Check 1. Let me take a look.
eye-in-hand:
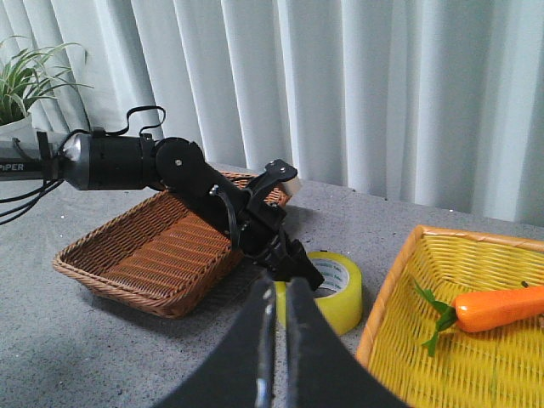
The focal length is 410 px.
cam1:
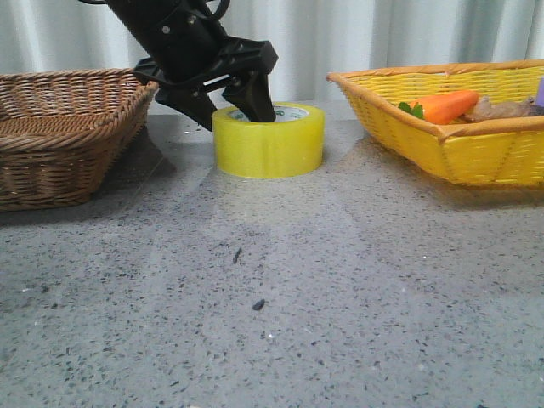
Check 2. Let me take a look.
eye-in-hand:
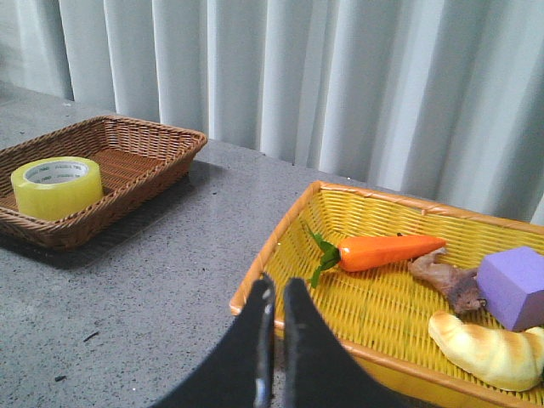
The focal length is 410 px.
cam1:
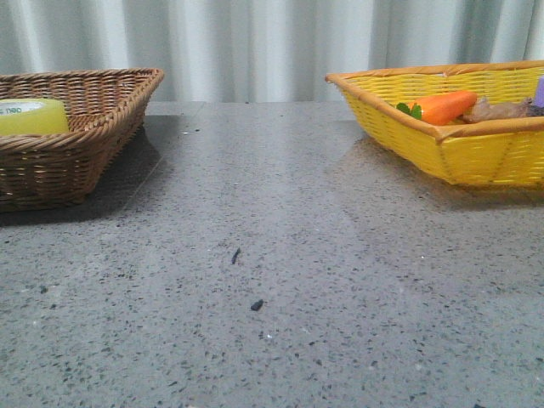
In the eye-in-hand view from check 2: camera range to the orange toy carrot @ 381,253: 19 inches
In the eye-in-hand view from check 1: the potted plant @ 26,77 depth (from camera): 47 inches
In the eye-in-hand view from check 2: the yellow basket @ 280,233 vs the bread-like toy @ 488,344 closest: The bread-like toy
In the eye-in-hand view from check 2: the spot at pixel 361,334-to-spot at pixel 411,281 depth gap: 3 inches
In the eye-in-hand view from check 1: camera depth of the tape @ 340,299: 19 inches
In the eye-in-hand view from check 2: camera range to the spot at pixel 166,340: 16 inches
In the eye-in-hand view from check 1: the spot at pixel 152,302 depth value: 19 inches
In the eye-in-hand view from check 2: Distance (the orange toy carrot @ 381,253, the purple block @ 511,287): 5 inches
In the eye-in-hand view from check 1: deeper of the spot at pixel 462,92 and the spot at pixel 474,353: The spot at pixel 462,92
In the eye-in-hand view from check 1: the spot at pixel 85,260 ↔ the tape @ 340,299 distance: 15 inches
